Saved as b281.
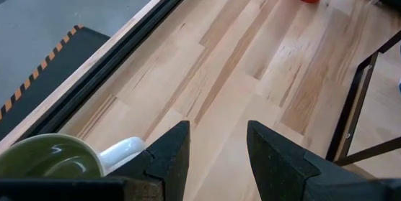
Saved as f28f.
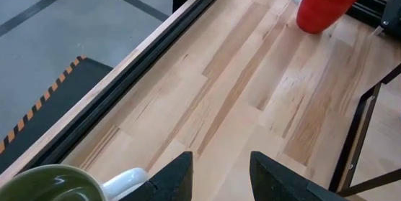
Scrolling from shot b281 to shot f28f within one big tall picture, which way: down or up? up
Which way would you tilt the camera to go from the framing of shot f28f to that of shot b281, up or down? down
